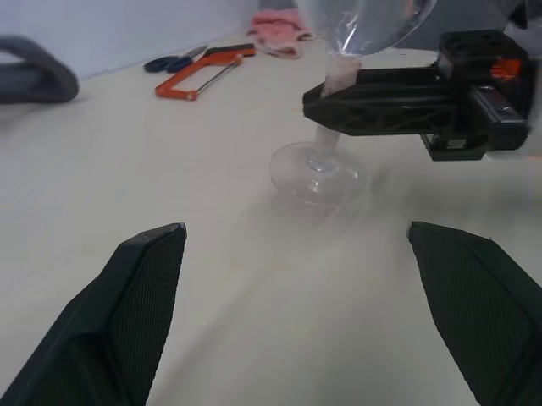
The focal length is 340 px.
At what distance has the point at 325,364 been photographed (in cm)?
16.5

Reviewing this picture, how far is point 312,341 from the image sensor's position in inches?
6.90

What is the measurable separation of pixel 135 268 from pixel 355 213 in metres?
0.206

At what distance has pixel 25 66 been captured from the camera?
42.3 cm

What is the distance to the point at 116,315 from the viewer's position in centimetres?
6.0

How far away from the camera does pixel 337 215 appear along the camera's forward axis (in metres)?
0.253

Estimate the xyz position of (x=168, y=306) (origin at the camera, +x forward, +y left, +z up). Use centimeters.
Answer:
(8.7, 2.6, -2.7)

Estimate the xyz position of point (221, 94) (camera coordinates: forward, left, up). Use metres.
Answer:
(0.463, 0.067, 0.154)

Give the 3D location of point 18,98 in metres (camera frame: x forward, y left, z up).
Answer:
(0.440, 0.334, 0.142)

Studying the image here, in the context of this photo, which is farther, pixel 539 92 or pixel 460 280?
pixel 539 92

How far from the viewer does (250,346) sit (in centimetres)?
17.4

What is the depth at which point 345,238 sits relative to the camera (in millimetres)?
234

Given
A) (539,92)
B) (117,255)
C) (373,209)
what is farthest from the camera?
(373,209)

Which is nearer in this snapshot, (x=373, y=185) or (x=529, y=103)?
(x=529, y=103)

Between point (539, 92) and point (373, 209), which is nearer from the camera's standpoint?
point (539, 92)

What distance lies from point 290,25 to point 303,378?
706 millimetres

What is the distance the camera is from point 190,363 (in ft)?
0.551

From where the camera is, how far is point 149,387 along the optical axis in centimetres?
7.3

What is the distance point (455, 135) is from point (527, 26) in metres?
0.066

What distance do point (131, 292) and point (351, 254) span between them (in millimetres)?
178

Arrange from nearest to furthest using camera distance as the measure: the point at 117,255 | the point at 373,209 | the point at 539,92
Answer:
the point at 117,255
the point at 539,92
the point at 373,209
